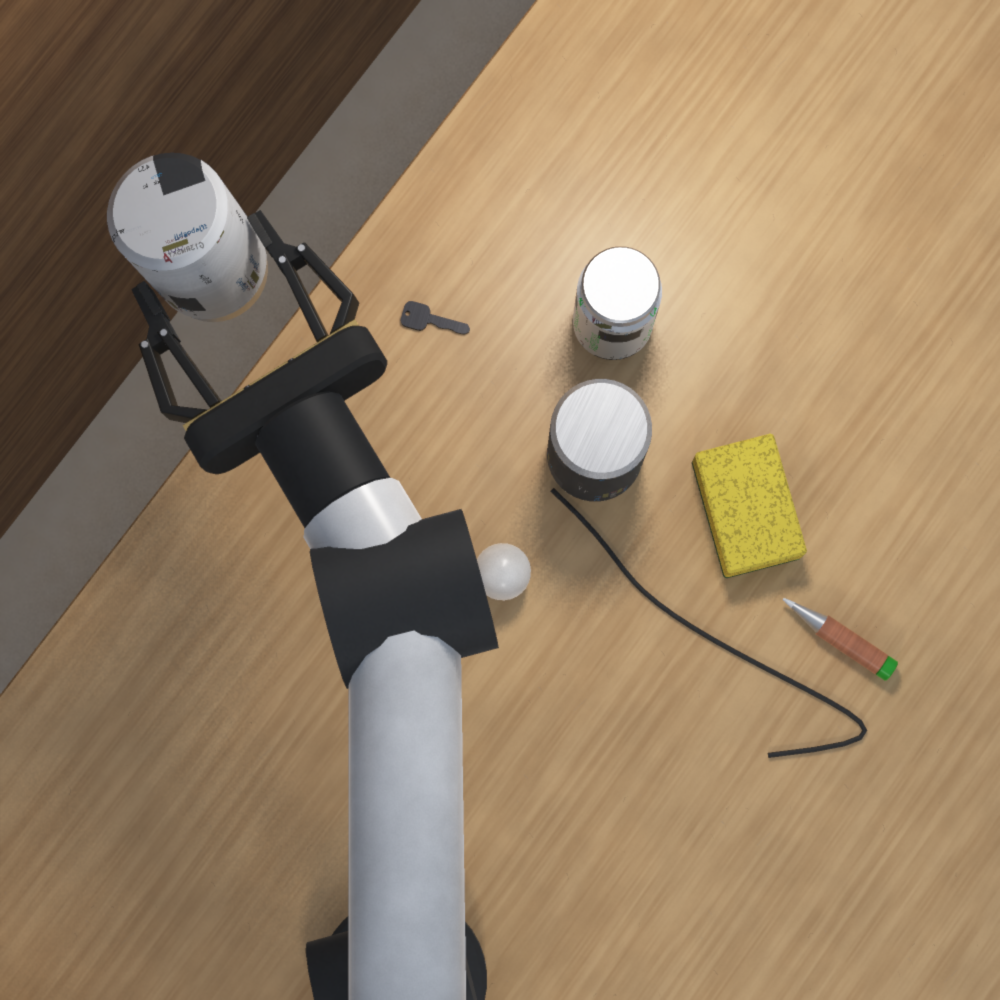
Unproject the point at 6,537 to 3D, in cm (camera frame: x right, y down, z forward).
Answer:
(-53.1, 4.0, 226.2)

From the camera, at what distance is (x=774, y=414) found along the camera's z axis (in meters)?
1.633

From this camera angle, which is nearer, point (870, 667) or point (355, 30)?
point (870, 667)

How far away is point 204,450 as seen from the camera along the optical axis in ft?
4.521

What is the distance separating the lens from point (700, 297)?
1.648 m

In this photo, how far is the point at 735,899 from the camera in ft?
5.162

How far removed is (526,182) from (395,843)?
60.1 cm

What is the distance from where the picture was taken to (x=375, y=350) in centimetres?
138.4

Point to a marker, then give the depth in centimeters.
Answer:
(847, 641), 158.7 centimeters

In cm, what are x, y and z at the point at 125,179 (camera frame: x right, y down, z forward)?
(-24.5, -21.0, 137.8)

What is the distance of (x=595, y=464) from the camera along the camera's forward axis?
1515 mm

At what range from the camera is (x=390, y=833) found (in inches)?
50.74

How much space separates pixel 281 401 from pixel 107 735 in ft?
1.181

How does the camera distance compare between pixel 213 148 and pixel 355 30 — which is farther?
pixel 355 30

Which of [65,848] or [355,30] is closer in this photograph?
[65,848]

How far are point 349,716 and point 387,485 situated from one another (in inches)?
5.93

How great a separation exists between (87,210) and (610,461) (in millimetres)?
614

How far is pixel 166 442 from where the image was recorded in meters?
2.279
